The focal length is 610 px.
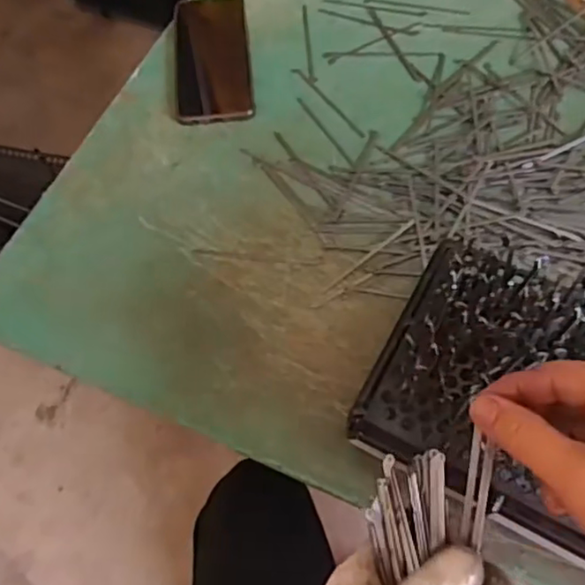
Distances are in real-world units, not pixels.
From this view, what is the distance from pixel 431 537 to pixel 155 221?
13.84 inches

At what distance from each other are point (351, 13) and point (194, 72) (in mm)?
185

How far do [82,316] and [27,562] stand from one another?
0.699 meters

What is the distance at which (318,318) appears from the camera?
1.591 feet

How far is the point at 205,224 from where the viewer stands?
1.749ft

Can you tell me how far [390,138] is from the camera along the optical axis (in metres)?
0.565

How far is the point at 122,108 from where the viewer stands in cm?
59.0

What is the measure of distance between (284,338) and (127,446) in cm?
68.1

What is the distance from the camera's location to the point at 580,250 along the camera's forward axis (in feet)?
1.645

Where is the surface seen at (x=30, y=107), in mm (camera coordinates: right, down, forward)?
(-646, -457, 1482)

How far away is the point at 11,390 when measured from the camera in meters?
1.093

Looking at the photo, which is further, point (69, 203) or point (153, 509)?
point (153, 509)

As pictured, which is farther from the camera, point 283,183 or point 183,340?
point 283,183

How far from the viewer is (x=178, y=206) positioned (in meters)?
0.544

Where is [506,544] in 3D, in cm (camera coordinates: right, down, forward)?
(13.9, 16.5, 40.1)

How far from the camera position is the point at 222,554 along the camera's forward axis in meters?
0.552

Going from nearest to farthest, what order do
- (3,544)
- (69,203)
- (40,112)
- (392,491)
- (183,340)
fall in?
(392,491)
(183,340)
(69,203)
(3,544)
(40,112)

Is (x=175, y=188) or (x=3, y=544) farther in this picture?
(x=3, y=544)

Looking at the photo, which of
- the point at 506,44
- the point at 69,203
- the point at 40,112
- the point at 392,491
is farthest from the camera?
the point at 40,112

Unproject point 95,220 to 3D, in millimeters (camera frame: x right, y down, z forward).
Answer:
(-175, -64, 535)

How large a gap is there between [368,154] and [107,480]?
0.759 metres

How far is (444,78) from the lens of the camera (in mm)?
597

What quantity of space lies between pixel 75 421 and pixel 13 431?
0.110m
